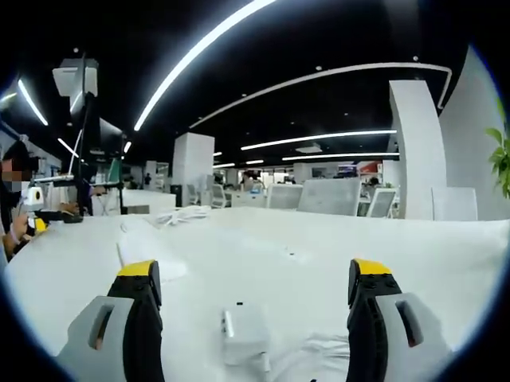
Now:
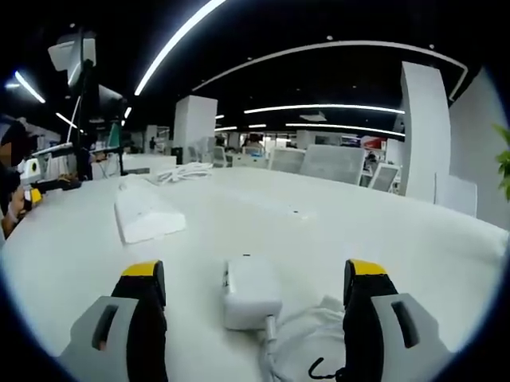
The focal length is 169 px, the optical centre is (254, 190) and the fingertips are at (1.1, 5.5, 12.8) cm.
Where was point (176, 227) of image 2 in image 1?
[177, 273]
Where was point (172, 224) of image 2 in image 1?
[173, 270]
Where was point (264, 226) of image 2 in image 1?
[260, 271]
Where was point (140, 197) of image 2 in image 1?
[142, 240]
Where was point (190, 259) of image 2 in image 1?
[192, 304]
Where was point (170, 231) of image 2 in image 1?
[171, 278]
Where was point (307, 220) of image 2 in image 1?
[304, 261]
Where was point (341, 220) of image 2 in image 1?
[337, 257]
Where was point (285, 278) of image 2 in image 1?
[280, 322]
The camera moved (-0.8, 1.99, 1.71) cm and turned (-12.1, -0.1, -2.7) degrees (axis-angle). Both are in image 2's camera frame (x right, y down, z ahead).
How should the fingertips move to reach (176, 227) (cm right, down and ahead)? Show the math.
Match in image 1: (177, 273)
Lens distortion: too large to triangulate
Depth by eye ≈ 21.3 cm
Right of the camera ≈ -10.8 cm
Down from the camera ≈ 5.1 cm
From the fingertips = (right, down, depth) − fingertips = (-10.8, 5.1, 21.3) − (1.1, 5.5, 12.8) = (-11.9, -0.4, 8.5) cm
Between the fingers? no
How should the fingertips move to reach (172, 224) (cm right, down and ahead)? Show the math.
Match in image 1: (173, 270)
Lens distortion: too large to triangulate
Depth by eye ≈ 20.8 cm
Right of the camera ≈ -11.1 cm
Down from the camera ≈ 4.7 cm
From the fingertips = (right, down, depth) − fingertips = (-11.1, 4.7, 20.8) − (1.1, 5.5, 12.8) = (-12.2, -0.8, 8.0) cm
Between the fingers? no
